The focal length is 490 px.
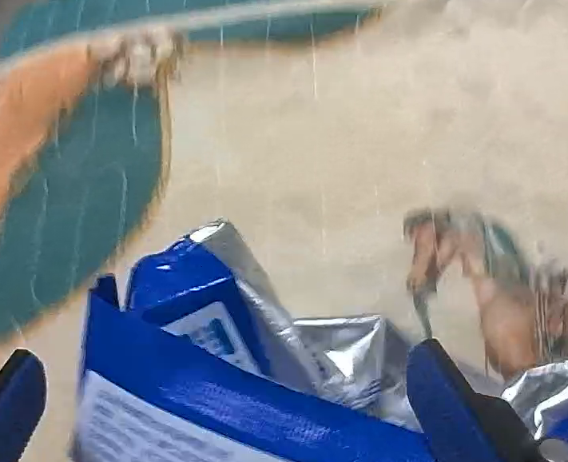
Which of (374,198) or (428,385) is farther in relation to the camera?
(374,198)

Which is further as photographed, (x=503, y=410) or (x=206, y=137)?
(x=206, y=137)

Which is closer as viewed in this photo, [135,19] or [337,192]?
[337,192]

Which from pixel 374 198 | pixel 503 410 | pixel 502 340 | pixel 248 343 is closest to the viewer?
pixel 503 410

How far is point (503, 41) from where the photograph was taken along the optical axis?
0.600 feet

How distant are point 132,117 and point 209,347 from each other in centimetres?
12.0

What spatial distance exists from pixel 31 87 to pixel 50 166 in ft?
0.159

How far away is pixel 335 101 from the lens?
0.610ft

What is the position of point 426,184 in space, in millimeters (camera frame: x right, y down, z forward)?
(51, -16, 171)

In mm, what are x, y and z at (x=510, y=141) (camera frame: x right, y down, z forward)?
(87, -33, 171)

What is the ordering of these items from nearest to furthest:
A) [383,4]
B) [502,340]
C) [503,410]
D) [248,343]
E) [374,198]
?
[503,410] < [248,343] < [502,340] < [374,198] < [383,4]

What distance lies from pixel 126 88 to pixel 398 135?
4.56 inches

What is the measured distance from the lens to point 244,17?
0.660 ft

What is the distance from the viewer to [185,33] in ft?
0.664

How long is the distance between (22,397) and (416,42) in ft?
0.611

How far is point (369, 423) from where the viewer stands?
0.098 metres

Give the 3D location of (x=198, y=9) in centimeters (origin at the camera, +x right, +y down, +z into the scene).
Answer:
(-3.7, -10.1, 20.5)

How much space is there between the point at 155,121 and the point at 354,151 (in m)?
0.081

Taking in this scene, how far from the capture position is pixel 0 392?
0.265 feet

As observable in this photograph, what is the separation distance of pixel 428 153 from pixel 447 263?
0.137 ft

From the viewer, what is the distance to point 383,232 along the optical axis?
6.58 inches

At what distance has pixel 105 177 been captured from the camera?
18.8cm

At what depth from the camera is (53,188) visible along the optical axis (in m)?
0.189
